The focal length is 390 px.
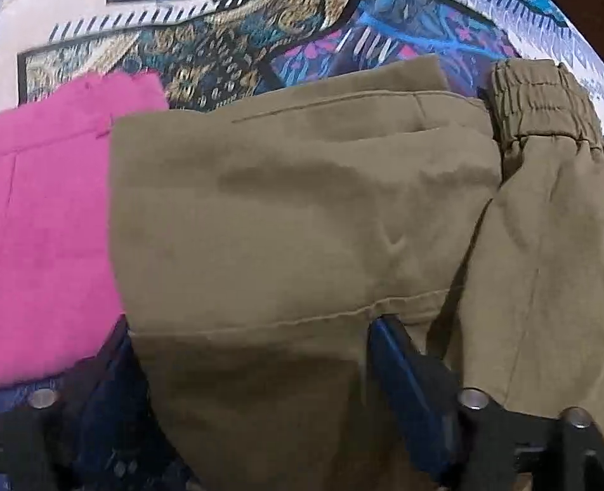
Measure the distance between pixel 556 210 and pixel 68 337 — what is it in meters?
0.187

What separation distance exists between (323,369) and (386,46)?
14.1 cm

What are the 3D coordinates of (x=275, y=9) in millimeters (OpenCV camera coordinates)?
(-13, -140, 202)

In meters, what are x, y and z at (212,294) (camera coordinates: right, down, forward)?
(-0.024, 0.013, 0.101)

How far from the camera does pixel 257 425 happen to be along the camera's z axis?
4.18 inches

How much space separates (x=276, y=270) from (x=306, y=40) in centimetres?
12.7

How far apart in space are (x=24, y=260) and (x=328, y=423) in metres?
0.132

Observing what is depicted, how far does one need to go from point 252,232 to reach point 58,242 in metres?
0.091

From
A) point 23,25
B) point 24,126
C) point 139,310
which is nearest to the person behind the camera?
point 139,310

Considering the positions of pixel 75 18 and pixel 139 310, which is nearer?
pixel 139 310

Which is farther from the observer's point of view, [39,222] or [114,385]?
[39,222]

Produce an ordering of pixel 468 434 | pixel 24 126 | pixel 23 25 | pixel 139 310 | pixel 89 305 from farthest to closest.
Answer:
pixel 23 25, pixel 24 126, pixel 89 305, pixel 139 310, pixel 468 434

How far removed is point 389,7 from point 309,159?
0.358 ft

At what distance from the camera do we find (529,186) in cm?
13.0

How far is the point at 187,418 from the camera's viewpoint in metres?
0.105

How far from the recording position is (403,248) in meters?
0.117

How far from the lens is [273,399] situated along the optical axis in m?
0.106

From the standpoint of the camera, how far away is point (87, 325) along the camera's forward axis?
12.6cm

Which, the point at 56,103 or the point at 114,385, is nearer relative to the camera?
the point at 114,385

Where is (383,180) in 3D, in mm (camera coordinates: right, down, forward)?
(25, -20, 118)

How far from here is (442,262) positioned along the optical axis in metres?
0.120

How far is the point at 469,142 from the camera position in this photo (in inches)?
5.30

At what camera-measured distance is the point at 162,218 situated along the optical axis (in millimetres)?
105
